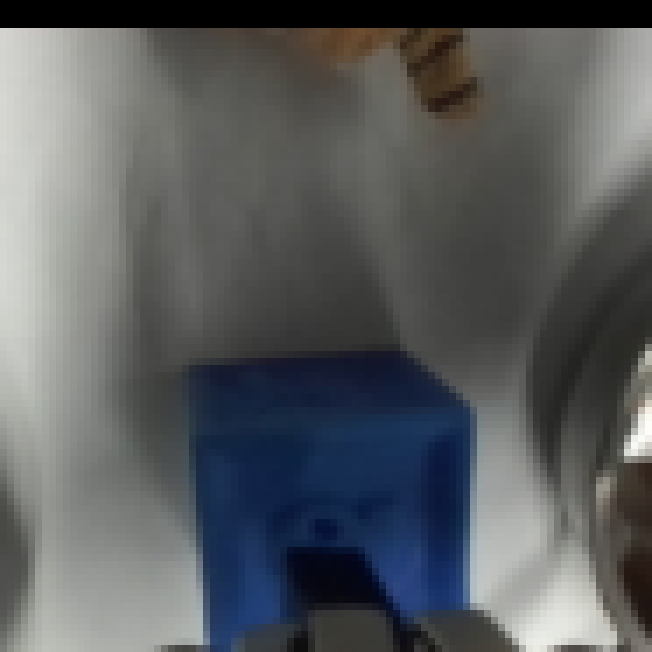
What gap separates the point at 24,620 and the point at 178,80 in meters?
0.145

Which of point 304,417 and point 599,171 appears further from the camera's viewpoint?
point 599,171

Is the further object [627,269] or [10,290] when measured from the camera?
[627,269]

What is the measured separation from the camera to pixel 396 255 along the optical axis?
0.217 metres

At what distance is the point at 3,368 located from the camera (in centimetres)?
20.4

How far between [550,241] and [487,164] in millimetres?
24

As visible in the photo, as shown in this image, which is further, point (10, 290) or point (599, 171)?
point (599, 171)

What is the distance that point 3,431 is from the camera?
20.6 centimetres

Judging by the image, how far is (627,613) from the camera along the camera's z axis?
0.633 ft

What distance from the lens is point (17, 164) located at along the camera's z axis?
197mm

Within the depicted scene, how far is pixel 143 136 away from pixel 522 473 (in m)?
0.129

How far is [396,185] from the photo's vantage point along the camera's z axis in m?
0.214

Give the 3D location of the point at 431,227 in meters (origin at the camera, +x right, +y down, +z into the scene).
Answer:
(0.024, -0.022, 0.217)

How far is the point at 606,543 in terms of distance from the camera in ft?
0.624

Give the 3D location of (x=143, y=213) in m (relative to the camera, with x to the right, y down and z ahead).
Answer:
(-0.043, -0.027, 0.204)

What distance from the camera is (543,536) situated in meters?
0.238

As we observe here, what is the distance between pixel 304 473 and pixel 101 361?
6.7cm

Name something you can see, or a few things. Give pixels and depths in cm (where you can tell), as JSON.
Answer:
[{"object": "metal cup", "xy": [620, 536]}, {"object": "blue cube", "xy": [333, 501], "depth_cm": 17.4}]
